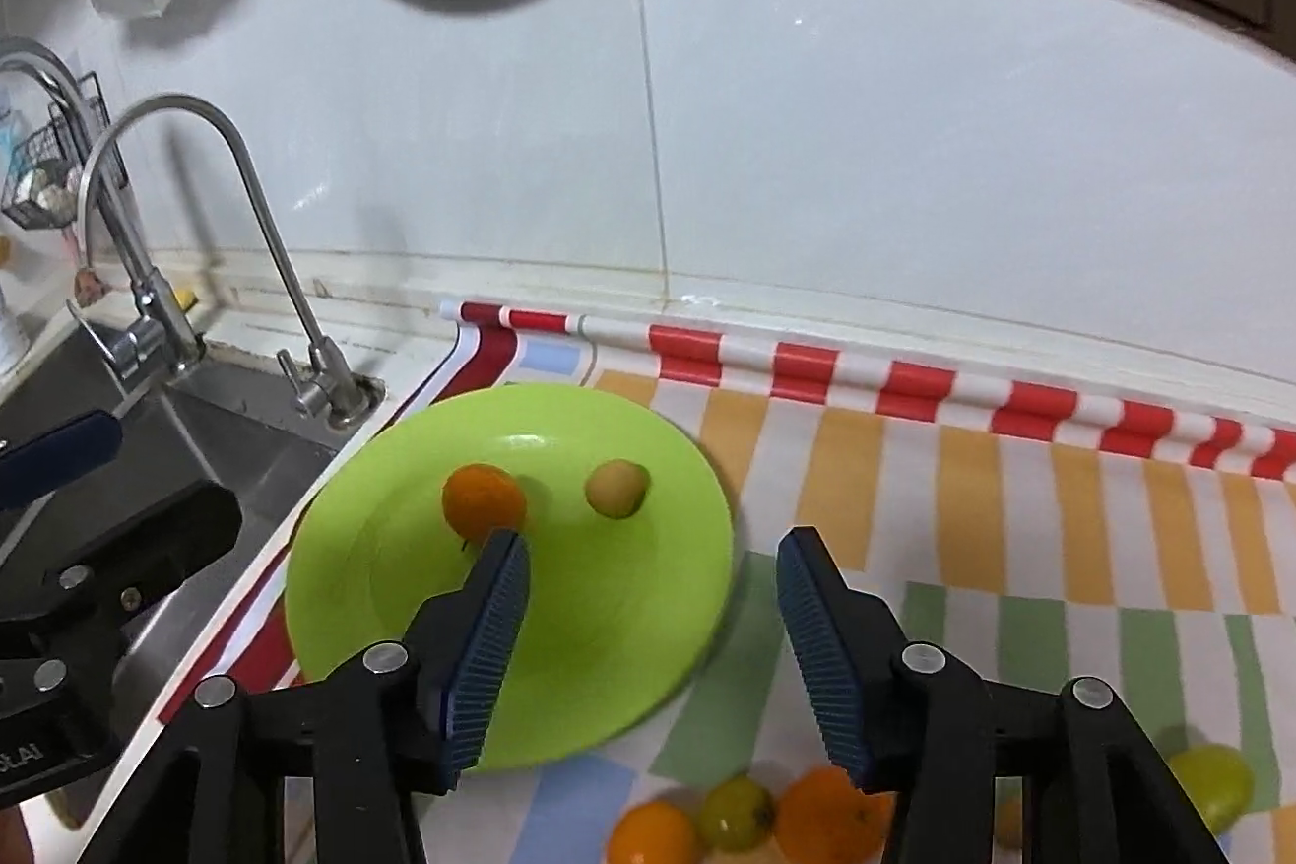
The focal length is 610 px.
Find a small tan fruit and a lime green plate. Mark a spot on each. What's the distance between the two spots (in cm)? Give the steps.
Small tan fruit: pixel (615, 486), depth ~ 28.4 cm
Lime green plate: pixel (408, 587), depth ~ 26.5 cm
Gap in the image plane ~ 11.2 cm
Depth gap = 28.4 - 26.5 = 1.9 cm
Total distance = sqrt(gap in the image plane**2 + depth gap**2) = sqrt(11.2**2 + 1.9**2) = 11.4 cm
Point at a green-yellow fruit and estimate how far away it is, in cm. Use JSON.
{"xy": [738, 813], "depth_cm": 16.5}
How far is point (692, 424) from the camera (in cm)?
34.5
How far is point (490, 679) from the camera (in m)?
0.08
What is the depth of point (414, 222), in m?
0.40
